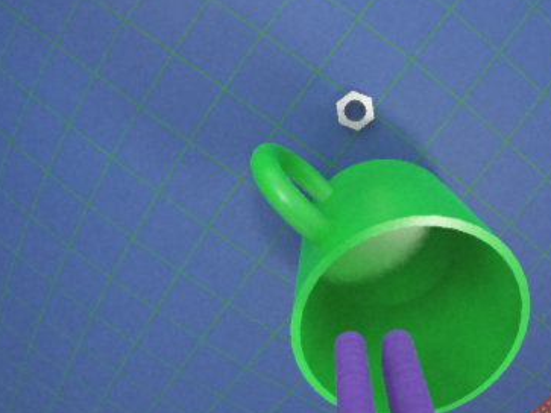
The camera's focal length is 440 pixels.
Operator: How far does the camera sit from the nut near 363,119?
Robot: 0.19m
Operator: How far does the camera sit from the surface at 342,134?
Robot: 0.21m
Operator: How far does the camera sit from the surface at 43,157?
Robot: 0.23m
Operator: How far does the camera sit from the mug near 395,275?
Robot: 0.22m
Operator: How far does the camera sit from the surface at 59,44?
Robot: 0.21m
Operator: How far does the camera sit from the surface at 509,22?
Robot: 0.18m
